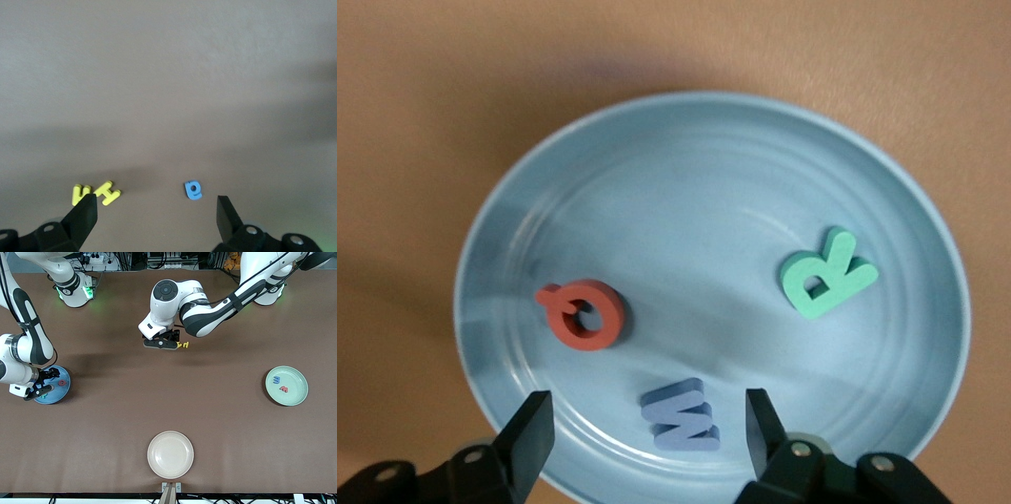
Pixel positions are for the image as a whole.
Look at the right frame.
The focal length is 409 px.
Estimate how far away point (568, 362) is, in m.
0.188
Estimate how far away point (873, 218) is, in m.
0.150
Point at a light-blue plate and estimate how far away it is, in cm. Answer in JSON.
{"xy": [705, 199], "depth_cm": 15.8}
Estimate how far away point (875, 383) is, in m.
0.175
